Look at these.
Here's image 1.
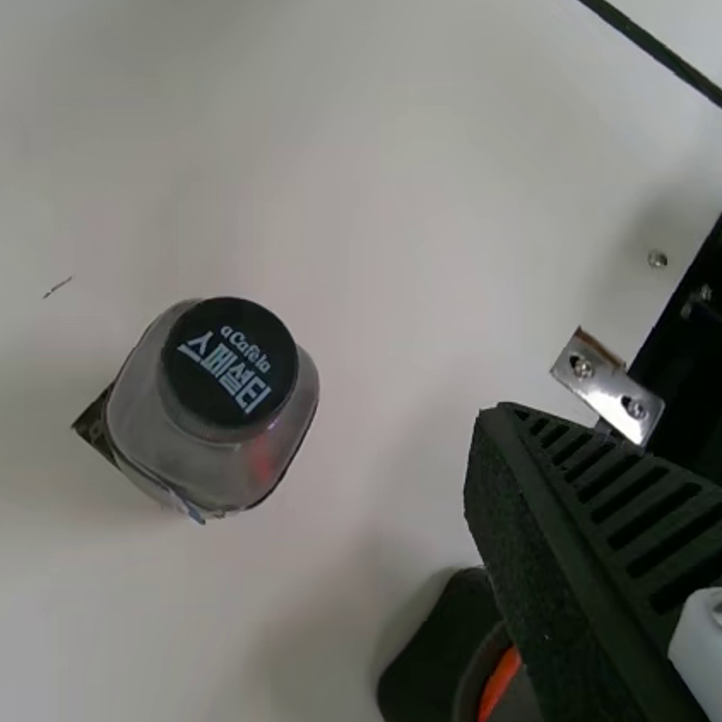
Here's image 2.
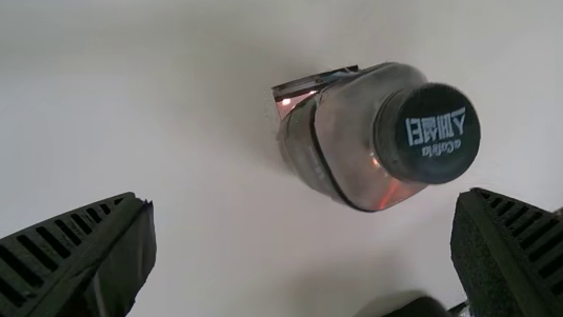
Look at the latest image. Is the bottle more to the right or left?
right

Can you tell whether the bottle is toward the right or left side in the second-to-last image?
left

